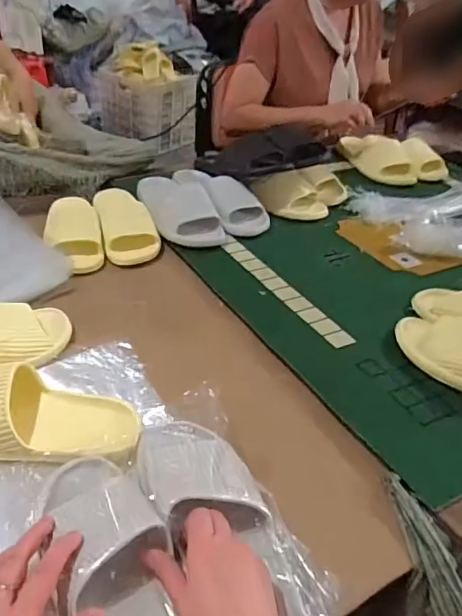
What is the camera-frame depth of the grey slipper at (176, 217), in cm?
100.0
